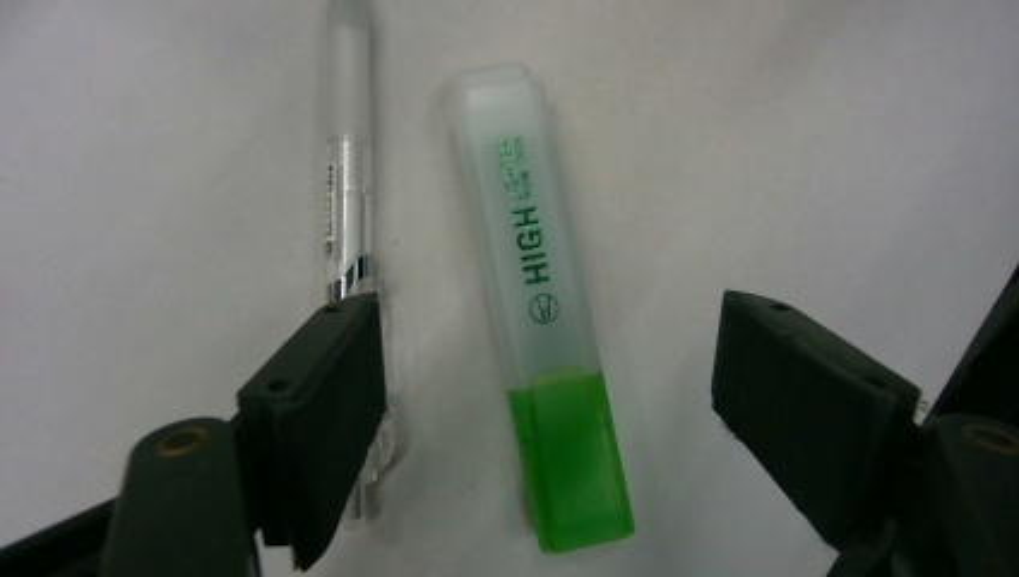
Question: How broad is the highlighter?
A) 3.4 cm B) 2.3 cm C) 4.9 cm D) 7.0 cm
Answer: B

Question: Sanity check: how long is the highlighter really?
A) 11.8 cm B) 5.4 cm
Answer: A

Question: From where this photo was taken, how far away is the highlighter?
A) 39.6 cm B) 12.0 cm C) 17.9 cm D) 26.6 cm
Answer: B

